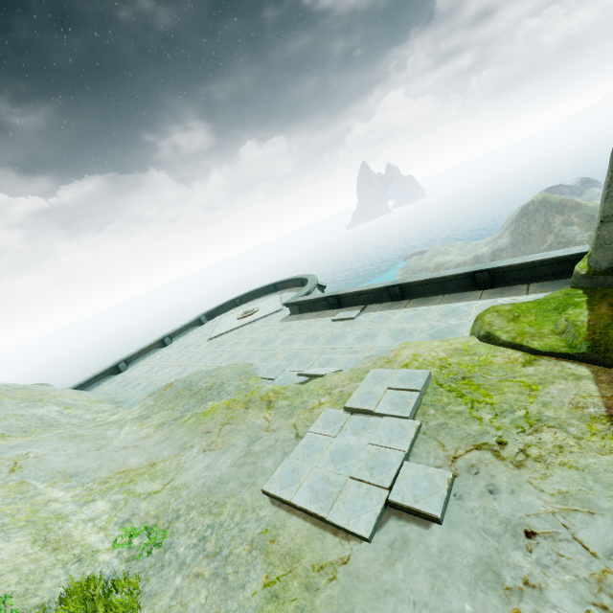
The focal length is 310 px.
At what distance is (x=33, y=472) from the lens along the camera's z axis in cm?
797

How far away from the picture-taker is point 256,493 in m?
6.05

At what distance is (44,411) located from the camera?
13.7 meters

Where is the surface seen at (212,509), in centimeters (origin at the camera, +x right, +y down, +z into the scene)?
(-187, 402, 609)

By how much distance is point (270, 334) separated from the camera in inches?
682

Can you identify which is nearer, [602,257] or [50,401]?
[602,257]

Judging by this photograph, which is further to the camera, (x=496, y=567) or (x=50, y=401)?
(x=50, y=401)

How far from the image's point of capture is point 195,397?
11727mm

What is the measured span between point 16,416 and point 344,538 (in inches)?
596

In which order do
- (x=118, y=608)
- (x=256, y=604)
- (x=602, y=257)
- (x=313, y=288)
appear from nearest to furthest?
(x=256, y=604)
(x=118, y=608)
(x=602, y=257)
(x=313, y=288)

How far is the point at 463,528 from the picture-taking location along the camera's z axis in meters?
4.16

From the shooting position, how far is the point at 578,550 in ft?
11.5

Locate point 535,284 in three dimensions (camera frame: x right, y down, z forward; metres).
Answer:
(8.17, -0.77, 10.92)

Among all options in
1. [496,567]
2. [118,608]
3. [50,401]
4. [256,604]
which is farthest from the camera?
[50,401]

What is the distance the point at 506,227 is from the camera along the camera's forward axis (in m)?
47.0

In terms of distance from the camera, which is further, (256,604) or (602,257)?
(602,257)

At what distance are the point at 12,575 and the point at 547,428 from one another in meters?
9.19

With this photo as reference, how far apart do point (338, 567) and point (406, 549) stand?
981 mm

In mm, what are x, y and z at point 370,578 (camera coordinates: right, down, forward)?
(835, 3574, 4020)

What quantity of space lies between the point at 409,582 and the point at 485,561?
959 millimetres

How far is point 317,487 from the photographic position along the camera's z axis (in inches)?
216

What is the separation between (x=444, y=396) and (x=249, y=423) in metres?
5.15

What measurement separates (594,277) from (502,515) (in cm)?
736
